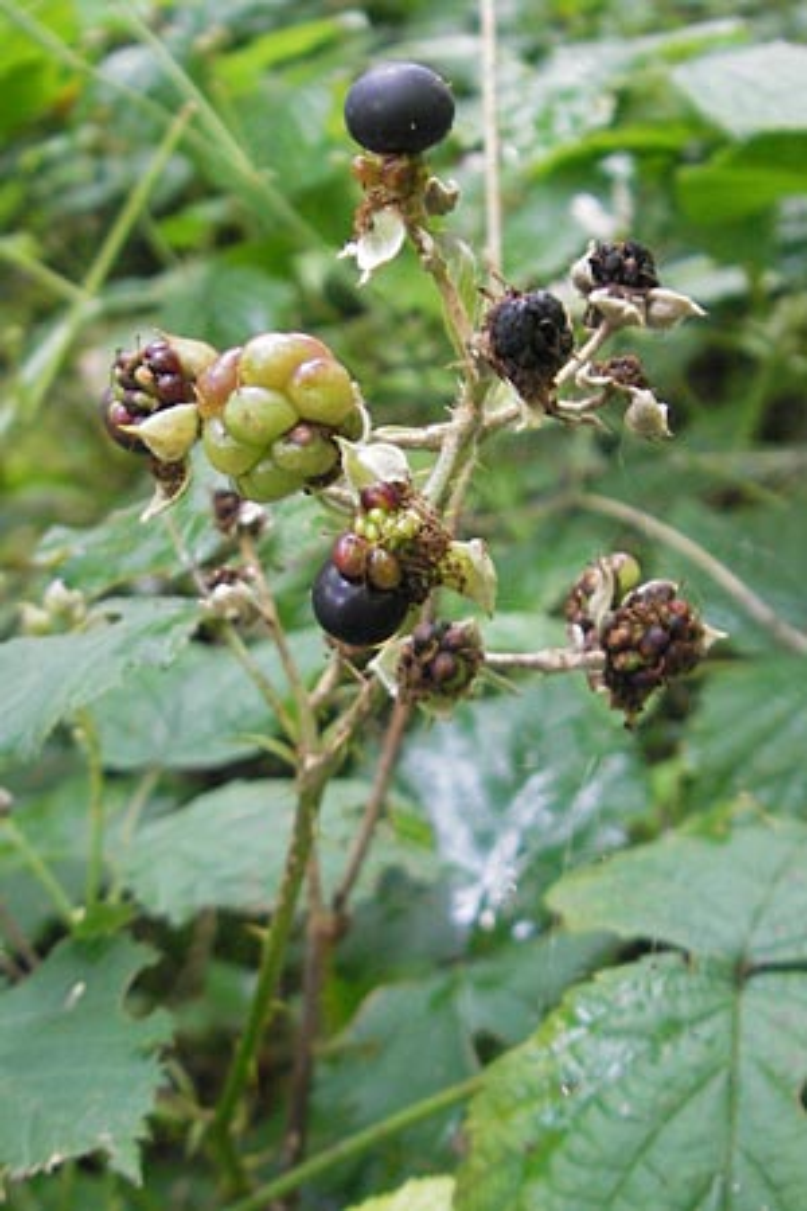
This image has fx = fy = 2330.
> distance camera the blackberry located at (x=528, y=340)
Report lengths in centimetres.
18.3 centimeters
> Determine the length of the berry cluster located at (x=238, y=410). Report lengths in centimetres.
2.1 centimeters
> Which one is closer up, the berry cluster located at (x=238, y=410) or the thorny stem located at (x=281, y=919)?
the berry cluster
